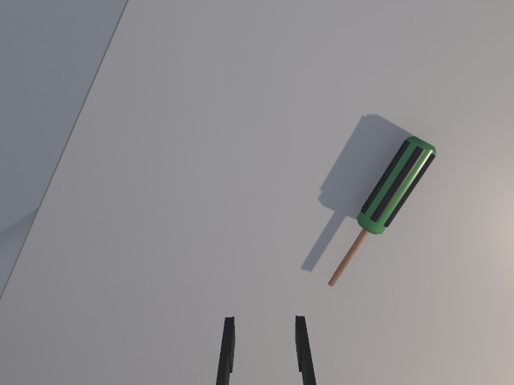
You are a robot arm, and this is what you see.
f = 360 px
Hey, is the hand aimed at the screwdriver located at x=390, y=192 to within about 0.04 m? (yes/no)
no
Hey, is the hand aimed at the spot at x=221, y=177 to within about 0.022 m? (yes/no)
no
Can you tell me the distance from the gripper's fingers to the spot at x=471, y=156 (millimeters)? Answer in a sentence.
The Euclidean distance from the gripper fingertips to the spot at x=471, y=156 is 206 mm.
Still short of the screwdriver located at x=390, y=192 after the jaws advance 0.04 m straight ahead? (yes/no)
yes
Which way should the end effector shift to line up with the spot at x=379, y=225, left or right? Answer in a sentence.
Relative to the end effector, the spot at x=379, y=225 falls on the right.
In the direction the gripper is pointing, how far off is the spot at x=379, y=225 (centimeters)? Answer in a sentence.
Counting only the direction the gripper points, the spot at x=379, y=225 is ahead of the jaw tips by 10.1 cm.
